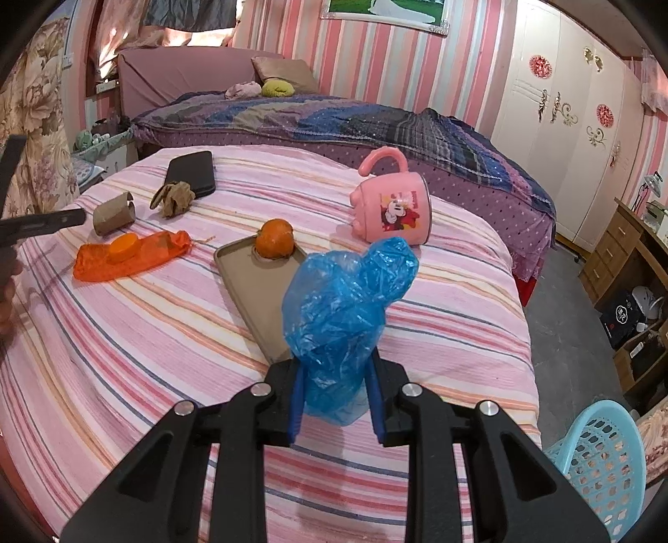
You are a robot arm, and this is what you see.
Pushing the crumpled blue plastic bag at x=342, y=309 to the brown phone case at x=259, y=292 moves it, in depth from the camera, farther
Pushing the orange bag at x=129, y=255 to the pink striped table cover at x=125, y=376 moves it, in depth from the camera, closer
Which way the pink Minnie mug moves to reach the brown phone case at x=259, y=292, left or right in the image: left.
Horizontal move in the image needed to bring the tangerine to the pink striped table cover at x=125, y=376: left.
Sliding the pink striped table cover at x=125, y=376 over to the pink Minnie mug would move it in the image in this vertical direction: up.
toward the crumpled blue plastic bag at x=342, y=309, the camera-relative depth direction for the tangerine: closer
